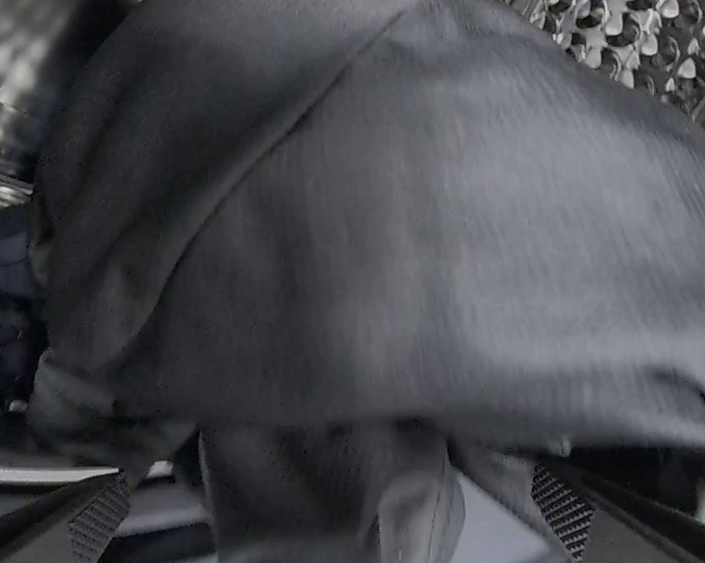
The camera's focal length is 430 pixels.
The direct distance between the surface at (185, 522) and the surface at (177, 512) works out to 0.4 cm.
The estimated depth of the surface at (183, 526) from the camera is 10.7 cm.
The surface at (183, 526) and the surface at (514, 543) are 10.0 cm apart.
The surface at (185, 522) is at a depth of 10.8 cm.
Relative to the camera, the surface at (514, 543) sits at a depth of 12.0 cm.
